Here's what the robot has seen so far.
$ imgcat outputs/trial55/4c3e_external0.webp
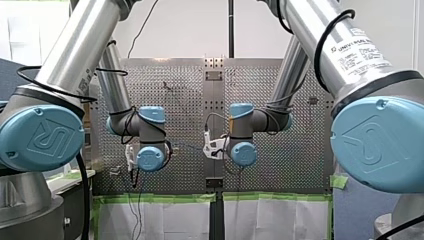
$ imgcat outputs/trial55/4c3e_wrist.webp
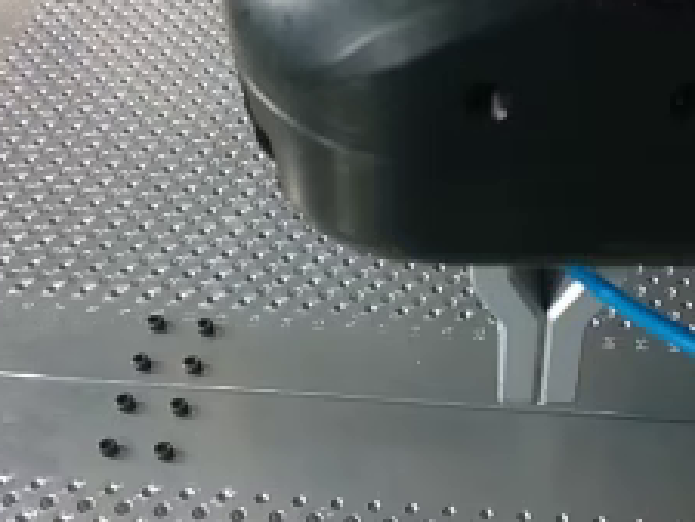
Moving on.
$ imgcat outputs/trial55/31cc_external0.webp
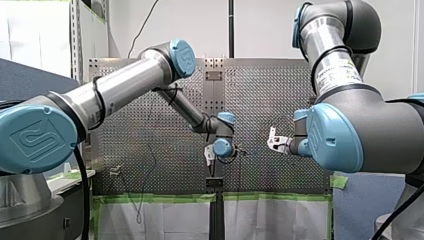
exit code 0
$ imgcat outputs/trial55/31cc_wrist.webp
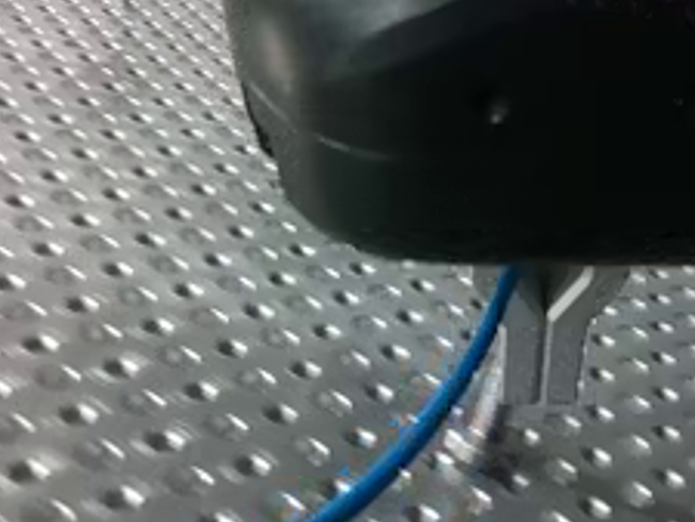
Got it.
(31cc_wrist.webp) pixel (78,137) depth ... 34.1 cm
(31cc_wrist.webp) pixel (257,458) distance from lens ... 21.4 cm
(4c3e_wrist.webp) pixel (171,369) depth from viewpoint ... 56.9 cm
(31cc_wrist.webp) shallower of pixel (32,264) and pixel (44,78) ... pixel (32,264)
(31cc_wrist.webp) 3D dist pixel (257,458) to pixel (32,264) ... 9.2 cm
